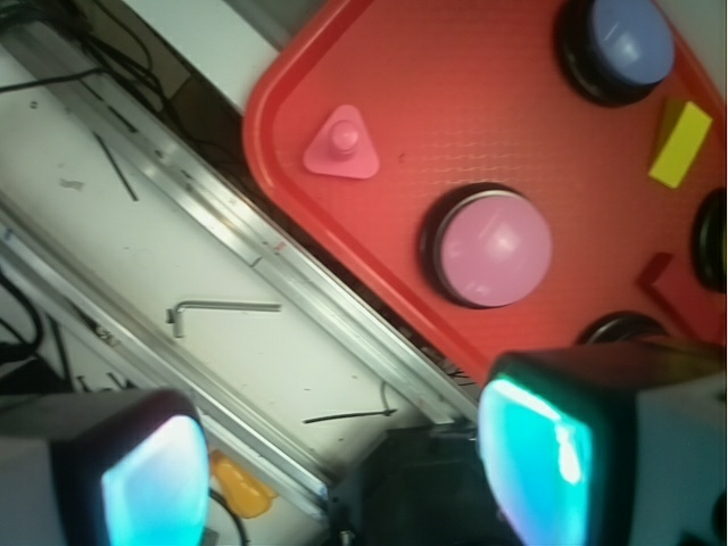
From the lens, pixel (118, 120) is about 230 mm away.
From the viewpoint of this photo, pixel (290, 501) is 281 mm away.
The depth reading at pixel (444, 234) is 235 mm.
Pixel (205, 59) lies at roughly 232 mm from the camera.
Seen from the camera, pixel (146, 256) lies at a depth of 252 mm.
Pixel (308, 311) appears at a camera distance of 253 mm.
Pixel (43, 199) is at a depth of 241 mm.
